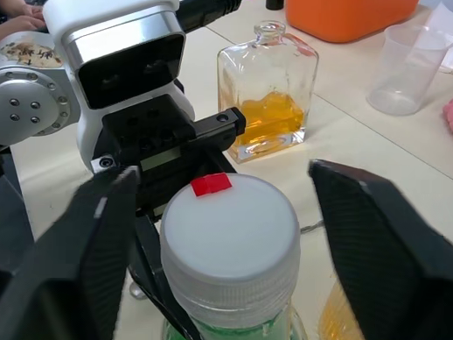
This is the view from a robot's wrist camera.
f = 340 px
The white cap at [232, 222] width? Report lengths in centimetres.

3.6 centimetres.

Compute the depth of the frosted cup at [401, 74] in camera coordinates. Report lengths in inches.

16.0 inches.

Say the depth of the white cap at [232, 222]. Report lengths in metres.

0.092 metres.

